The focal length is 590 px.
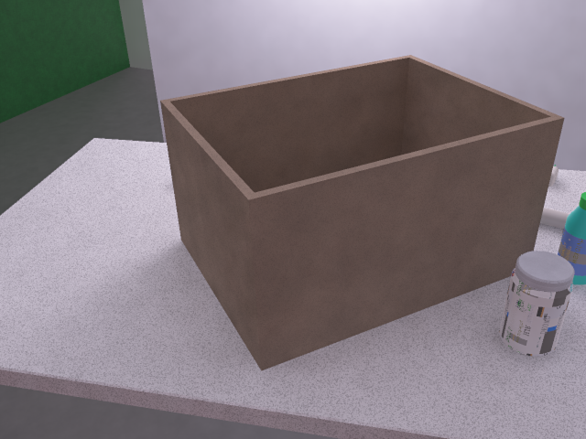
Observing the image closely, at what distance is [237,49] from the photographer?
1413 mm

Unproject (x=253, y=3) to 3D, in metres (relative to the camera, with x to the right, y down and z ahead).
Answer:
(-0.092, -0.498, 1.347)

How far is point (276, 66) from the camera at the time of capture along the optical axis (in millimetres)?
1414

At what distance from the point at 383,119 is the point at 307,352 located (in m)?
0.429

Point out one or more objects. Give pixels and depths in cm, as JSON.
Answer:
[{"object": "jar", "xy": [537, 303], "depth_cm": 61.7}]

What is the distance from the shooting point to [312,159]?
0.911 meters

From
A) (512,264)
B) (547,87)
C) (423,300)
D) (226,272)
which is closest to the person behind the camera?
(226,272)

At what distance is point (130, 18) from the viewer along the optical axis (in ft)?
14.916

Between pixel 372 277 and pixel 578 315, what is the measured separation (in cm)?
27.1

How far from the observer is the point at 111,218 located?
37.11 inches

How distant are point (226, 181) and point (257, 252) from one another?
0.079m

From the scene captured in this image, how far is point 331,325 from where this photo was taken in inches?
26.40

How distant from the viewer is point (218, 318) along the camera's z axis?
72.9 cm

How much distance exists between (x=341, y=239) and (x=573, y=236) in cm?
33.0

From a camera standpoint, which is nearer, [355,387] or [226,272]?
[355,387]

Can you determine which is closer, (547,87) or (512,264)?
(512,264)

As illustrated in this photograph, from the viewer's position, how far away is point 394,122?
0.950 m

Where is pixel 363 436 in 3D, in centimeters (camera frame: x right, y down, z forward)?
(7.3, 22.2, 59.8)
